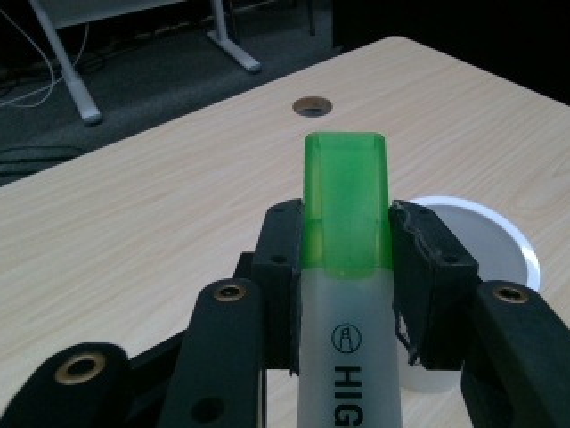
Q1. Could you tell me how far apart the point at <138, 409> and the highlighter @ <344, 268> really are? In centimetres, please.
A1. 5.3 cm or so.

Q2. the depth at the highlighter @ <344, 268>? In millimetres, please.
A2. About 95 mm from the camera.

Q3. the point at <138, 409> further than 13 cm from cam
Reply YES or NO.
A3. NO

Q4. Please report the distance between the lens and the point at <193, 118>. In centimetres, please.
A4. That's 48.1 cm.

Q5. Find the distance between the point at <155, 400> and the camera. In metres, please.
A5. Somewhere near 0.065 m.

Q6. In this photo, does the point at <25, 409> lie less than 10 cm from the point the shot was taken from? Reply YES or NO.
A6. YES

